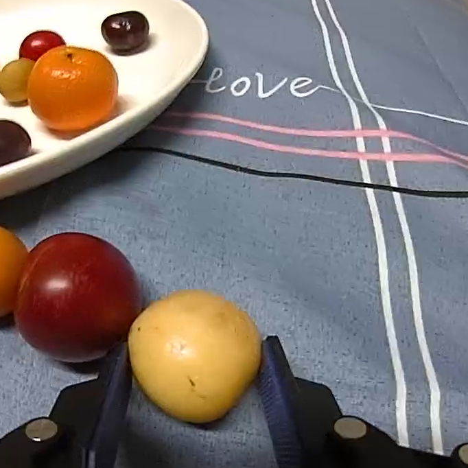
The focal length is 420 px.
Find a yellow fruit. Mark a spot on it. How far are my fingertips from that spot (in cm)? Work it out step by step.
Where the fingertips would meet: at (201, 359), depth: about 12.9 cm
Yellow fruit: at (193, 355), depth: about 10.7 cm
Ahead = object depth - fingertip depth = 10.7 - 12.9 = -2.2 cm
Right of the fingertips: about -0.2 cm
Down from the fingertips: about -0.7 cm
Total distance = sqrt(ahead^2 + right^2 + down^2) = sqrt((-2.2)^2 + (-0.2)^2 + (-0.7)^2) = 2.3 cm
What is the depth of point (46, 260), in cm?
11.9
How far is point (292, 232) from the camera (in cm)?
16.9
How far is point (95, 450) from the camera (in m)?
0.07
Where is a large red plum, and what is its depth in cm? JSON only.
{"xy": [76, 295], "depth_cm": 11.4}
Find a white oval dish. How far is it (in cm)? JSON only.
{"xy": [175, 22], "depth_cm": 24.9}
